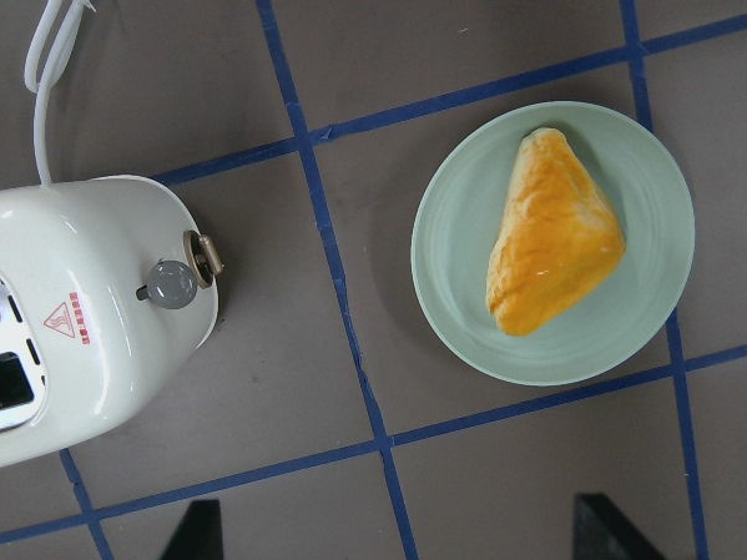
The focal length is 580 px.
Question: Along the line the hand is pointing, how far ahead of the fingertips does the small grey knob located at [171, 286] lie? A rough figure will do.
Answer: 13 cm.

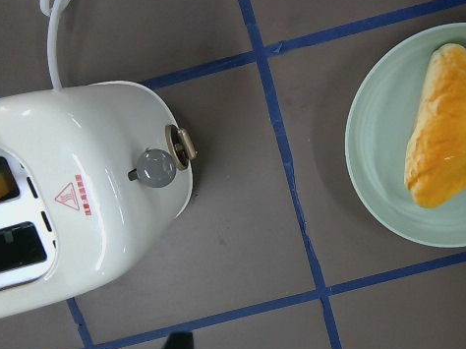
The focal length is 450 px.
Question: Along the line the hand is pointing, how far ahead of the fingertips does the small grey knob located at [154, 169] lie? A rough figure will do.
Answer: 13 cm.

